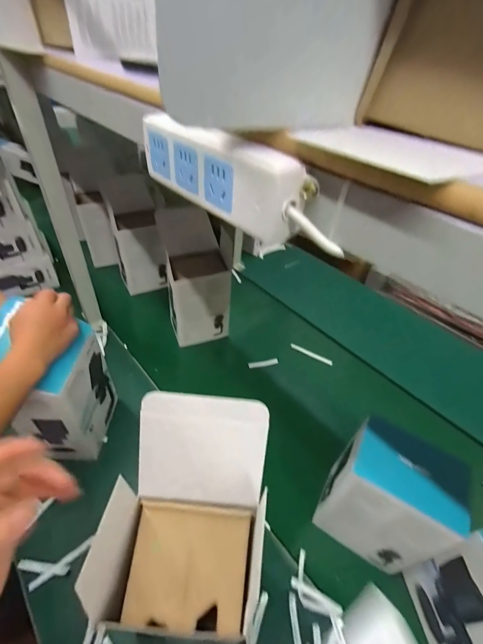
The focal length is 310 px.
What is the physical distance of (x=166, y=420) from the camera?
349 millimetres

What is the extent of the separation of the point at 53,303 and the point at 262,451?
1.287ft

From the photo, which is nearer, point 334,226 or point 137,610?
point 334,226

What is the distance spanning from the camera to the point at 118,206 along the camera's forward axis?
132.7cm

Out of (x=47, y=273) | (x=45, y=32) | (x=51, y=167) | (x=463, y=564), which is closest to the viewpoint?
(x=463, y=564)

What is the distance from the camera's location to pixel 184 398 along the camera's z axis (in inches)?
13.62

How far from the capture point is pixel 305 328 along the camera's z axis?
1.01 metres

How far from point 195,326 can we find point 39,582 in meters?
0.57

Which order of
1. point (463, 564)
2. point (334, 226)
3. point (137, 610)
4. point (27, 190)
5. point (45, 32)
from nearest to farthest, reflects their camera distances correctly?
point (334, 226) < point (137, 610) < point (463, 564) < point (45, 32) < point (27, 190)

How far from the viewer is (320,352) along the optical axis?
35.93 inches

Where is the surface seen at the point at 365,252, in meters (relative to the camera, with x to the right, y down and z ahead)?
(0.079, -0.044, 0.196)

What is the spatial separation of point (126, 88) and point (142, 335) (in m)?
0.83

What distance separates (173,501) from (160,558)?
2.17 inches

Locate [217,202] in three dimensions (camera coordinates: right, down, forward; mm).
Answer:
(-18, -91, 234)

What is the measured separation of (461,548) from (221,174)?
1.708ft

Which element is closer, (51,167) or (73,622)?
(73,622)

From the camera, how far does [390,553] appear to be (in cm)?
49.2

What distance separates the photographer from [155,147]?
269 millimetres

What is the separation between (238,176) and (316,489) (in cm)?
72.0

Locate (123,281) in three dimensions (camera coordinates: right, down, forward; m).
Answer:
(-0.418, -0.144, 1.090)

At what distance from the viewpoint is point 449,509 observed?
401 mm

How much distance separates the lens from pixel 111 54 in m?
0.48

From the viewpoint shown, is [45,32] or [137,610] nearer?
[137,610]
